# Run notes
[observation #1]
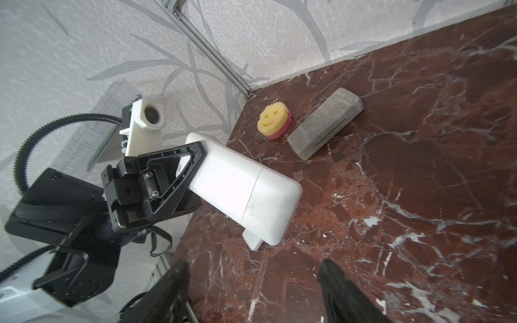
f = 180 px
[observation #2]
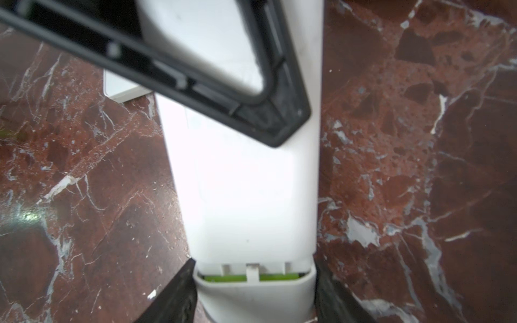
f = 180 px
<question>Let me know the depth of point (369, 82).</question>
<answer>135 mm</answer>
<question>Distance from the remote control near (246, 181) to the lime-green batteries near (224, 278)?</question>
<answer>44 mm</answer>
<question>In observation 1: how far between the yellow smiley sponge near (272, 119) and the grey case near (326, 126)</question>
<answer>175 mm</answer>
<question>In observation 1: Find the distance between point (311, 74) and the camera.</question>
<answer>551 mm</answer>
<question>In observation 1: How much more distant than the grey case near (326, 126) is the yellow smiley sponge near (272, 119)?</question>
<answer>138 mm</answer>
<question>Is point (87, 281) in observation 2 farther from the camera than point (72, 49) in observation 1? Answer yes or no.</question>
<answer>no</answer>
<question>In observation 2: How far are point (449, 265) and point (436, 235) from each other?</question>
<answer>15 mm</answer>
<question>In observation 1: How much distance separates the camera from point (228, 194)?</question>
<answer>166 mm</answer>
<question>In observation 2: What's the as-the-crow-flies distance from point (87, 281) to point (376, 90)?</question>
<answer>274 mm</answer>
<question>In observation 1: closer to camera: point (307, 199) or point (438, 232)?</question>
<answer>point (438, 232)</answer>
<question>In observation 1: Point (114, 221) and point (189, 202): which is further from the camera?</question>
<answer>point (189, 202)</answer>
